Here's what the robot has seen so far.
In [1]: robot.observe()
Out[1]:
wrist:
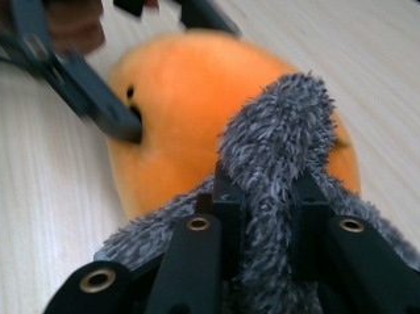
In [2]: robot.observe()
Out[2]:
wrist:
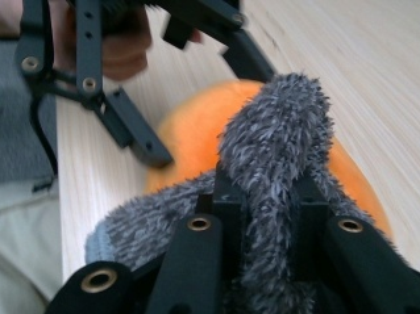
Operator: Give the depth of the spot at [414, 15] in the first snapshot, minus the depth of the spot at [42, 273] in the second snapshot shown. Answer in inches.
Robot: 4.9
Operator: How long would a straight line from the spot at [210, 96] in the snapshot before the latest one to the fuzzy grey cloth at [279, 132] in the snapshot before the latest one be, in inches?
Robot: 1.2
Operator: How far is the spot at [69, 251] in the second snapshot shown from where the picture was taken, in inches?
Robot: 8.1
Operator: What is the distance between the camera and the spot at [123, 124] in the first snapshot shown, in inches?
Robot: 4.4
